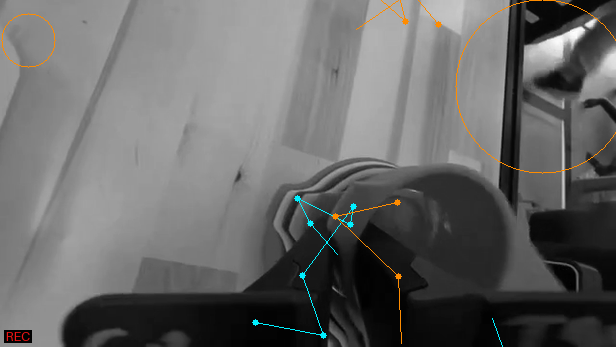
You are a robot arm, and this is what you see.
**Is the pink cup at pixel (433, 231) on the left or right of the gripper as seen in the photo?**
right

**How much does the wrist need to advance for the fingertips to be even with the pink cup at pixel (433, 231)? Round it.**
1 centimeter

